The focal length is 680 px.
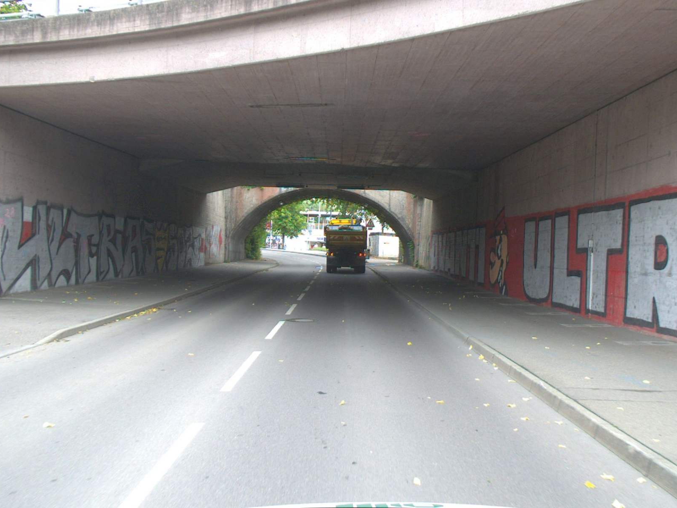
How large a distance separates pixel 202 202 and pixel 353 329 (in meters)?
28.4

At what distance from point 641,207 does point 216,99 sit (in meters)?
9.08

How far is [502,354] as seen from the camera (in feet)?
32.3

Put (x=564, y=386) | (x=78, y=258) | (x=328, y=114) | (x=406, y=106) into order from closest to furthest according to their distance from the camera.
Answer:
(x=564, y=386)
(x=406, y=106)
(x=328, y=114)
(x=78, y=258)

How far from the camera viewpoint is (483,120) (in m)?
16.9

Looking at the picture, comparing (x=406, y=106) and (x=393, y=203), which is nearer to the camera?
(x=406, y=106)

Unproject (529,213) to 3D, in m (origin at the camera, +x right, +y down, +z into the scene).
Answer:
(5.86, -1.18, 20.77)

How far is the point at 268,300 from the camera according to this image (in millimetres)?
20767

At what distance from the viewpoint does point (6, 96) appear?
15432mm

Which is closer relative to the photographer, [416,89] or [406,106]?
[416,89]

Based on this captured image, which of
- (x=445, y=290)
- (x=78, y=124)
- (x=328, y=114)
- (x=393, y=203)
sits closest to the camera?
(x=328, y=114)

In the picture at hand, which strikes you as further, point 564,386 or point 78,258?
point 78,258

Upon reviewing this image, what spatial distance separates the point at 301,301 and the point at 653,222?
11.0m

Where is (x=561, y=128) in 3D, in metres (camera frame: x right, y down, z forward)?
(5.87, -3.15, 17.84)

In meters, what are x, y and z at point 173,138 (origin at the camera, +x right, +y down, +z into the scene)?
(-5.20, -3.46, 21.66)

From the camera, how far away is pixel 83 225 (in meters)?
22.0

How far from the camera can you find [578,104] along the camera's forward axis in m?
14.9

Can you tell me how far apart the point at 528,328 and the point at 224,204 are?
128ft

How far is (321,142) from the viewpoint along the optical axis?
2153 centimetres

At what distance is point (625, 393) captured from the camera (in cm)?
707

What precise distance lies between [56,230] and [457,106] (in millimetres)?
12118

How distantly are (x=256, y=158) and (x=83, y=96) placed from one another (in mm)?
11534

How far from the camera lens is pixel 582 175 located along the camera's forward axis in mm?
16390
